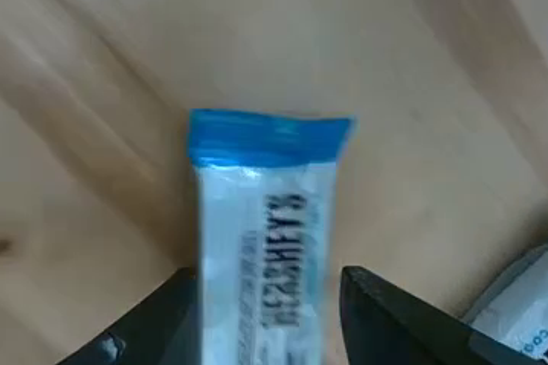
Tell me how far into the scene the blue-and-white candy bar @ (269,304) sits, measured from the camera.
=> 4.3 in
